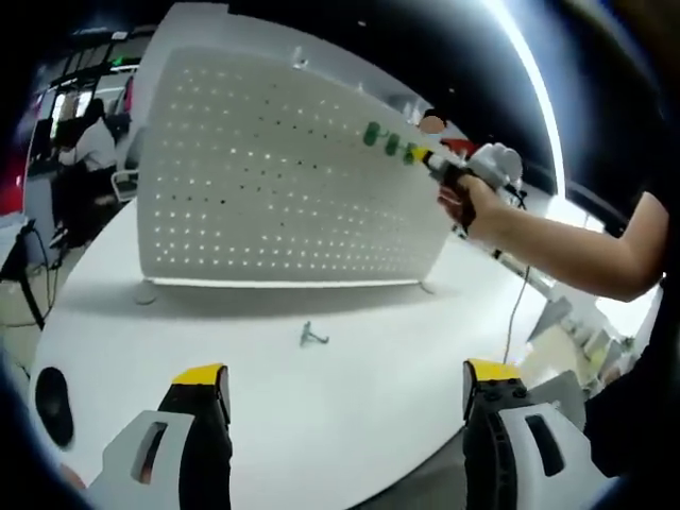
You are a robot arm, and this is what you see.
(1) How far away from the viewer does the spot at pixel (502, 101) sit?
Solution: Around 81.5 in.
(2) What's the difference between how far the upright white perforated mounting plate @ (266, 180) is and how far the large white round tabletop @ (351, 393) is from the camera?
Solution: Around 1.7 in.
(3) Estimate how far from the lens the spot at pixel (211, 208) is.
Solution: Around 11.2 in.
(4) depth from camera for the spot at pixel (241, 253)
Solution: Around 13.6 in.
(5) How far is the upright white perforated mounting plate @ (266, 180) located from the spot at pixel (211, 208)?
Solution: Around 3.6 in.
